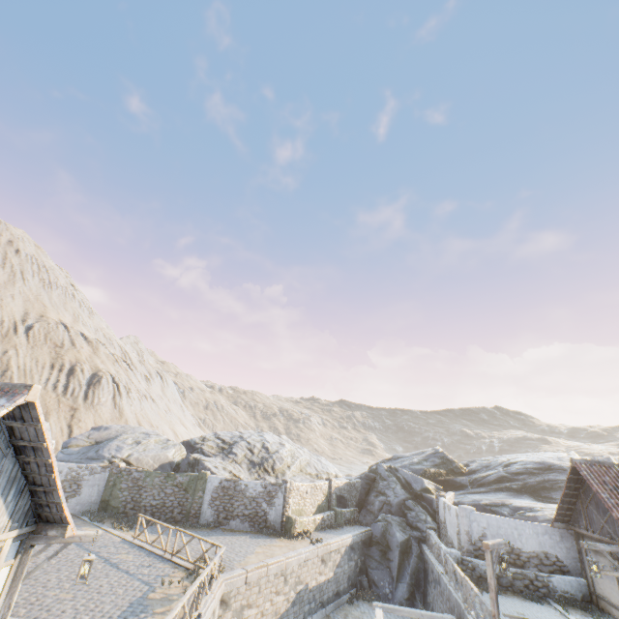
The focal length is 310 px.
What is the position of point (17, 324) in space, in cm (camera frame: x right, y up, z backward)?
(-4796, -247, -5091)

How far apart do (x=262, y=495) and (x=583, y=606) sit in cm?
1733

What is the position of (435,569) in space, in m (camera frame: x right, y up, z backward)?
(7.05, -14.50, -17.28)

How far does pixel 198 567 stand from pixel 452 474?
89.9 feet

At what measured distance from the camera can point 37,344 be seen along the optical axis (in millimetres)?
49906

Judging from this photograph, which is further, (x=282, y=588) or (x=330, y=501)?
(x=330, y=501)

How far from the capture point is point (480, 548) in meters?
16.2

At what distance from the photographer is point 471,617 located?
12.0 meters

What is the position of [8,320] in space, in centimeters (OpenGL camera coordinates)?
(-4898, -181, -5031)

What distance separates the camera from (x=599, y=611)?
13086 millimetres

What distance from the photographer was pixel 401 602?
1955 centimetres

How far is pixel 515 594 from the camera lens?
14.6 m

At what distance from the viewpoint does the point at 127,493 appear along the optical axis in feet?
70.5

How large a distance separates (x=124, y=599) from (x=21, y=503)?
273 inches

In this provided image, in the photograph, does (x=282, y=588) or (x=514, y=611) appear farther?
(x=282, y=588)

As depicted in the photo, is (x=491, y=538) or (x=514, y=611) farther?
(x=491, y=538)

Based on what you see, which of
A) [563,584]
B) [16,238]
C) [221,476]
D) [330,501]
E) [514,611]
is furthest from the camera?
[16,238]

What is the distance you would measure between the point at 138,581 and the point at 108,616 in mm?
2722

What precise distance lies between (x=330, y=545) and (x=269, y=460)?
1164 centimetres

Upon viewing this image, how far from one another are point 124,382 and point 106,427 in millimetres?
29995

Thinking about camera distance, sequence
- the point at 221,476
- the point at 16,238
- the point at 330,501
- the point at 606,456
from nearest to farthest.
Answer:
the point at 221,476 < the point at 330,501 < the point at 606,456 < the point at 16,238

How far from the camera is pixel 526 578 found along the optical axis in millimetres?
14898

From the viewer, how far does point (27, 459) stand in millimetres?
6805
